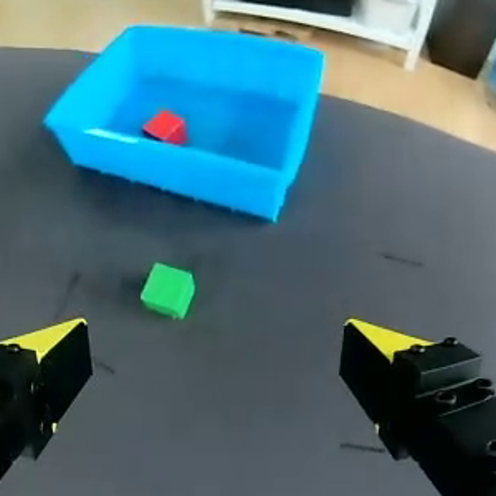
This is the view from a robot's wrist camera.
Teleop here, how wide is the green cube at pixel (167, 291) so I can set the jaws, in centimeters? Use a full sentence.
The span of the green cube at pixel (167, 291) from edge to edge is 3.3 cm.

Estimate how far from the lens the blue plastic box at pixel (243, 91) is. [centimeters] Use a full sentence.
The blue plastic box at pixel (243, 91) sits 38.2 cm from the camera.

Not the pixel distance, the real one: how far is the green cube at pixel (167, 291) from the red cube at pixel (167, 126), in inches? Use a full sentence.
In the real scene, the green cube at pixel (167, 291) and the red cube at pixel (167, 126) are separated by 6.2 in, point to point.

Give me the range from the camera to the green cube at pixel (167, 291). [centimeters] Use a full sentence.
Measured from the camera, the green cube at pixel (167, 291) is 24.4 cm away.

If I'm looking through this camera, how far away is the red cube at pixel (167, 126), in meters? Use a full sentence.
The camera is separated from the red cube at pixel (167, 126) by 0.322 m.

